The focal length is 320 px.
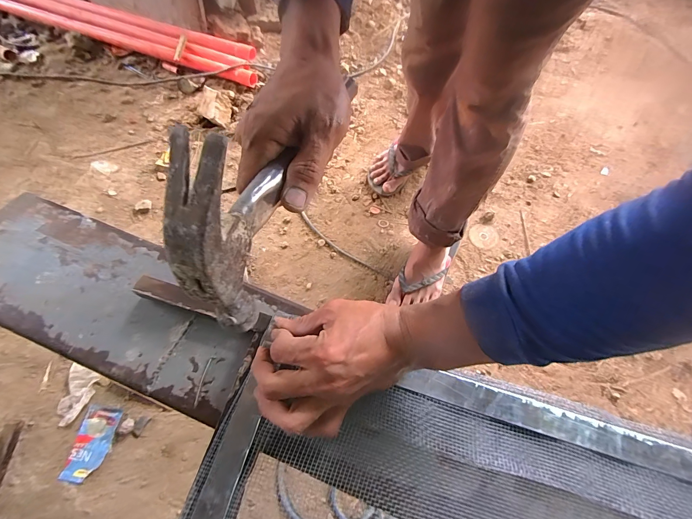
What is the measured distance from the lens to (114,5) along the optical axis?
111.4 centimetres

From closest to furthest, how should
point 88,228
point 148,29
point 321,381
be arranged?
1. point 321,381
2. point 88,228
3. point 148,29

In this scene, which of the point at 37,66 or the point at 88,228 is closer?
the point at 88,228

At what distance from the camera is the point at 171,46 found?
109.2cm

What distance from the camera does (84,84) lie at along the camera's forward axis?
41.75 inches

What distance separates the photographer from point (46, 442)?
2.117 feet

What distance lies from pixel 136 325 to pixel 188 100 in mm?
955

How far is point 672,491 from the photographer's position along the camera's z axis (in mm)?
289

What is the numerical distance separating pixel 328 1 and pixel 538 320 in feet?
0.952

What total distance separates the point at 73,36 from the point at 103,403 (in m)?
1.268

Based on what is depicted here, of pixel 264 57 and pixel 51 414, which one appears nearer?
pixel 51 414

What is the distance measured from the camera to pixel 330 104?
23.7cm

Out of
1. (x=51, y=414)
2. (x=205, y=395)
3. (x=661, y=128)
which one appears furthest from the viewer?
(x=661, y=128)

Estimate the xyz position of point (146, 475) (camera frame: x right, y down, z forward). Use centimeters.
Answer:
(-39.2, 42.5, 62.1)

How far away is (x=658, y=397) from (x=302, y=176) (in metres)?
0.926

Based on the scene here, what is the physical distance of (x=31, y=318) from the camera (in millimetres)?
346

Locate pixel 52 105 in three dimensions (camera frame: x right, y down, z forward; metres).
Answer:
(-0.945, -0.495, 1.018)

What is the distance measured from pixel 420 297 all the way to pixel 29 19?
1.764m

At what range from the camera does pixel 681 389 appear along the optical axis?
70.6 centimetres

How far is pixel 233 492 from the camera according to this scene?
27.1 cm

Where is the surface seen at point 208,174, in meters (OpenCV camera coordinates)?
(-0.069, -0.043, 0.158)

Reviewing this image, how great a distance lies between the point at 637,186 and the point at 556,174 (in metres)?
0.214

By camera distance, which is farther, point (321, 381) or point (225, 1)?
point (225, 1)
